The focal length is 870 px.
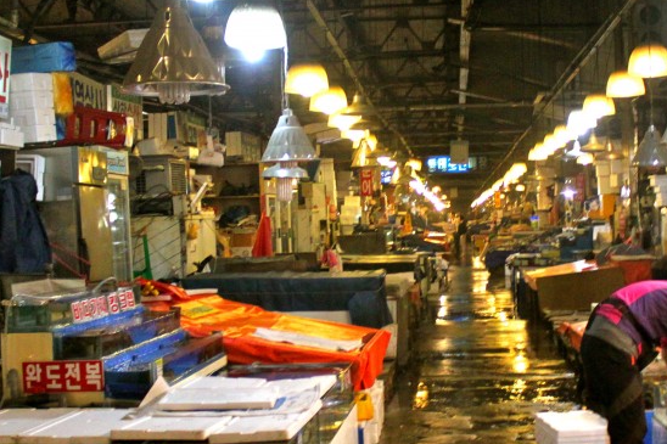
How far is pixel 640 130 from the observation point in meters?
14.7

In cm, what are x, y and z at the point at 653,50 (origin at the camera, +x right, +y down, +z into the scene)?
(335, -180, 897)

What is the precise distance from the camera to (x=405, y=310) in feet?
37.8

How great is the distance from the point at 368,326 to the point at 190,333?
3.08 m

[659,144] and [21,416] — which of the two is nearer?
[21,416]

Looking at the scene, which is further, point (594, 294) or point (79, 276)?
point (594, 294)

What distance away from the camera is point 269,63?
55.1 ft

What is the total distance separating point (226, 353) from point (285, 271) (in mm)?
4803

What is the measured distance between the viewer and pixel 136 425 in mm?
4366

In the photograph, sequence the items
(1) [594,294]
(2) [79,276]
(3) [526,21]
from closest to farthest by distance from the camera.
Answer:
1. (2) [79,276]
2. (1) [594,294]
3. (3) [526,21]

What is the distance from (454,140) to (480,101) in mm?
8724

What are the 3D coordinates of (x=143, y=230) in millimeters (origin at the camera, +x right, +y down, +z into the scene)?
(-2826, 139, 13302)

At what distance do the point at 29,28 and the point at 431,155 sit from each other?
34670 millimetres

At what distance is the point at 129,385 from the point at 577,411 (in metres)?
3.74

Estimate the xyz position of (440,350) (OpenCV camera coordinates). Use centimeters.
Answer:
(163, 197, 1311)

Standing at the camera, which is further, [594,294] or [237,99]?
[237,99]

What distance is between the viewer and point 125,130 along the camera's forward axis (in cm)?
1103

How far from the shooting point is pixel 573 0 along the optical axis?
55.1 ft

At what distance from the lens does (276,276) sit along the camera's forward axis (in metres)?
9.75

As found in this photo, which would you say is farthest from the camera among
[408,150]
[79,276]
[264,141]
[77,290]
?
[408,150]

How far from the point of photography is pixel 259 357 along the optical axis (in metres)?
6.56

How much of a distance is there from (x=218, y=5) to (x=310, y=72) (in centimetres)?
363

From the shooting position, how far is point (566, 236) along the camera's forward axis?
19.0m
